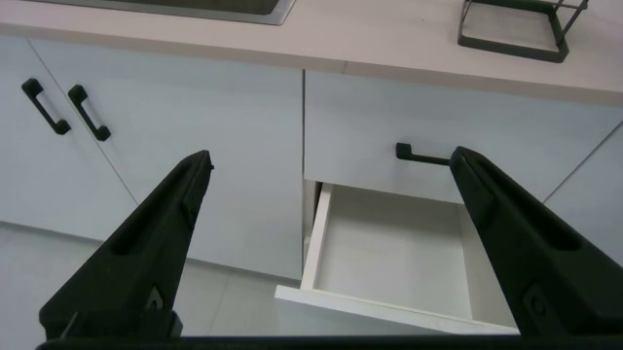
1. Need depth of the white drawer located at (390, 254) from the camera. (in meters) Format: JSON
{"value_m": 0.606}
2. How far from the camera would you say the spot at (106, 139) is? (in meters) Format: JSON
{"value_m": 0.520}
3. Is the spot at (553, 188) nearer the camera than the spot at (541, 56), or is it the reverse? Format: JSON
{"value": "spot at (541, 56)"}
